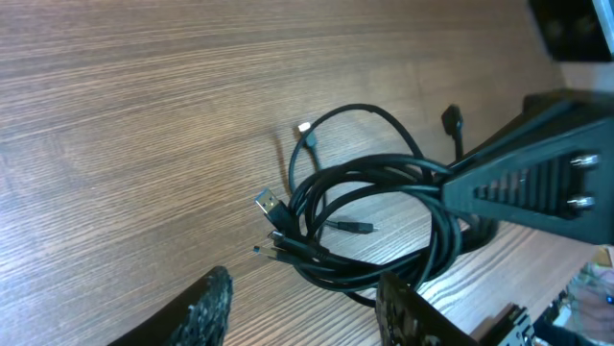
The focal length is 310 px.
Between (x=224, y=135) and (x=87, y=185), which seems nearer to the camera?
(x=87, y=185)

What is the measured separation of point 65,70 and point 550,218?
36.1 centimetres

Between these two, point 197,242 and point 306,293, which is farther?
point 306,293

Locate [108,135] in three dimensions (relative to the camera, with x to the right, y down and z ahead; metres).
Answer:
(-0.176, -0.034, 0.273)

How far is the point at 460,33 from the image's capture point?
1.726 ft

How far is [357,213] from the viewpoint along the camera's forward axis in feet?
1.287

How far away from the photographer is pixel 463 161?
16.3cm

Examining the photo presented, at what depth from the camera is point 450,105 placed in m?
0.497

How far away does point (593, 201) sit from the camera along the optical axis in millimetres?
146

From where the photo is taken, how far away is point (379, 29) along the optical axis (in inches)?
17.22

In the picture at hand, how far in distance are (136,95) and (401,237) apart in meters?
0.355

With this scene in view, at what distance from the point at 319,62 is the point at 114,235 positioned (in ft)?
0.950

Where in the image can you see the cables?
[369, 216]

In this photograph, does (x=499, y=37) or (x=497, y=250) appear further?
(x=499, y=37)

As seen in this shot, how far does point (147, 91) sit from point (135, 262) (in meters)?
0.157

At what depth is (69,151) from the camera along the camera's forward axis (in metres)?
0.258

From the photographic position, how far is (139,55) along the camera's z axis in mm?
290

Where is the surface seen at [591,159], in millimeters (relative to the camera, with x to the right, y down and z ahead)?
(131, -7, 142)
